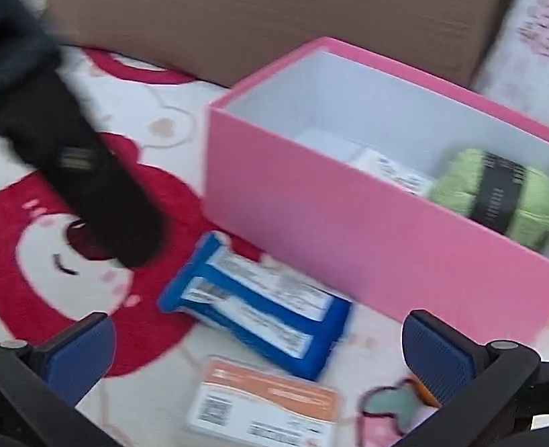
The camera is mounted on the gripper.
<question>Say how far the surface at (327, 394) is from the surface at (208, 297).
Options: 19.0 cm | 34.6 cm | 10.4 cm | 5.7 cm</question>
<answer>10.4 cm</answer>
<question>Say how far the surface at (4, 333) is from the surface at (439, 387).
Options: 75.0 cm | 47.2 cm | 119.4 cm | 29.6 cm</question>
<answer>29.6 cm</answer>
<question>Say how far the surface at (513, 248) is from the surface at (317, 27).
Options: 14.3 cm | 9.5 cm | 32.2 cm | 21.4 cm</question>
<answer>32.2 cm</answer>
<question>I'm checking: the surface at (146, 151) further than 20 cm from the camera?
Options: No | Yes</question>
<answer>Yes</answer>
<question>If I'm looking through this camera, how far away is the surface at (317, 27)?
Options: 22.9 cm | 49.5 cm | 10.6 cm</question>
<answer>49.5 cm</answer>
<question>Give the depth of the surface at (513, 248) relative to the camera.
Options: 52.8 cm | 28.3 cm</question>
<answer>28.3 cm</answer>
